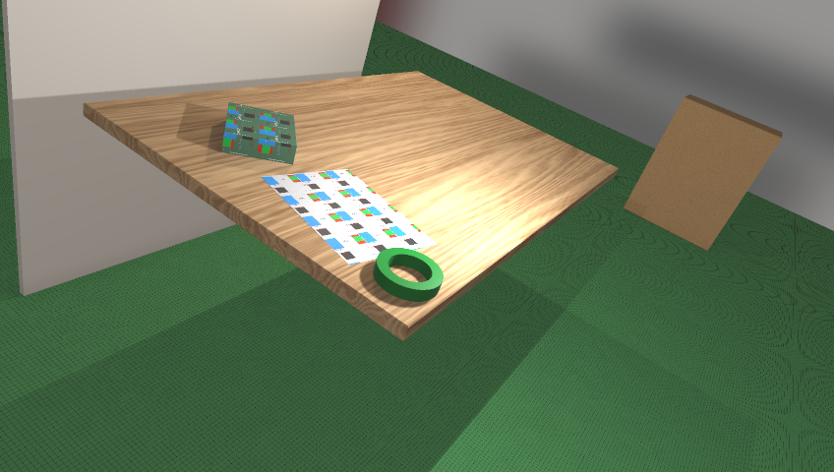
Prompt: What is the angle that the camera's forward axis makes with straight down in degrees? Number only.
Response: 61

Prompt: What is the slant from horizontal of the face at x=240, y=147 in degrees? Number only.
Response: 90

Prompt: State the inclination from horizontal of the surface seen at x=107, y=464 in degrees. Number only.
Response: 0

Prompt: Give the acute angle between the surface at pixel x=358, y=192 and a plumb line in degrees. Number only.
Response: 90

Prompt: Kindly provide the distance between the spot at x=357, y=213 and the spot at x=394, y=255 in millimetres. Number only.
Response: 168

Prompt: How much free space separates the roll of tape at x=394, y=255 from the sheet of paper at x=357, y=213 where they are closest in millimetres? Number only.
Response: 7

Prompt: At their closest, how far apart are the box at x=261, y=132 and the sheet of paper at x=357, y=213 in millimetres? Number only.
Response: 36

